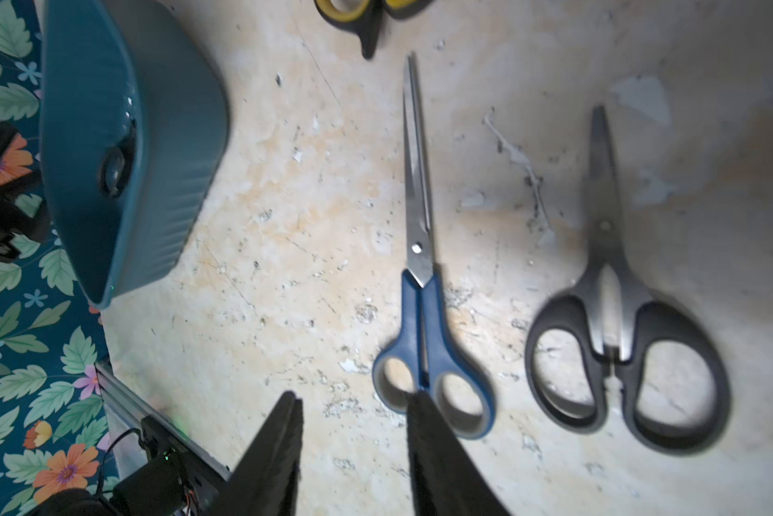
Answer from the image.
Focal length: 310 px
Work out how much the end effector should move sideways and vertically to point at the scissors near <654, 322>. Use metres. Round it.
0.11 m right / 0.01 m up
Can you tell how far the scissors near <654, 322> is from the camera, in metres? Round it.
0.11 m
